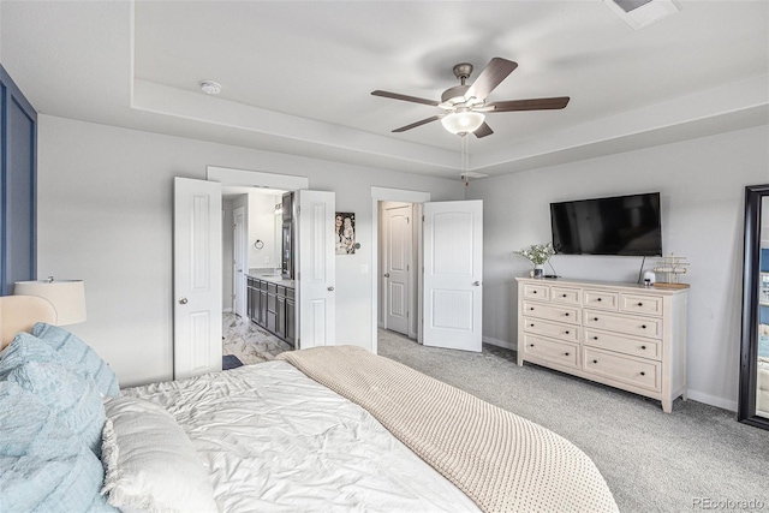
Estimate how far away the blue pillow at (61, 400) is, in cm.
105.4
